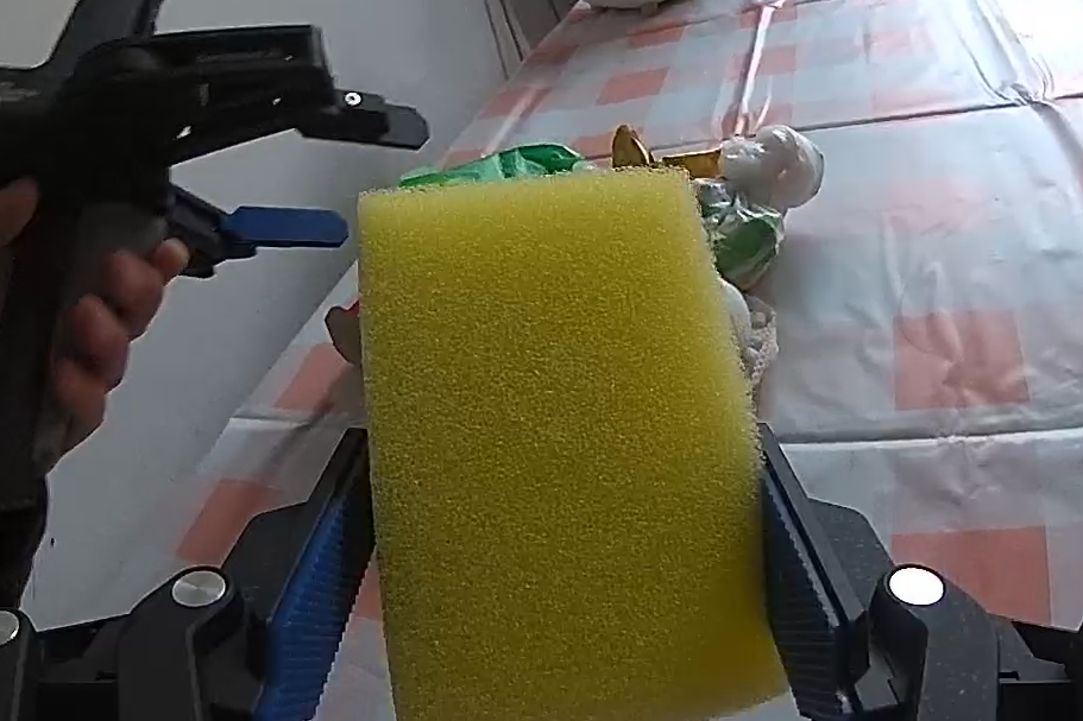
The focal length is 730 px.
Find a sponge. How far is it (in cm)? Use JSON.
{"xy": [565, 450], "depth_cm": 10.3}
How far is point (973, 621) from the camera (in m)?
0.063
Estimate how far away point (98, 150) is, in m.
0.193
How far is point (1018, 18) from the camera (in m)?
0.463
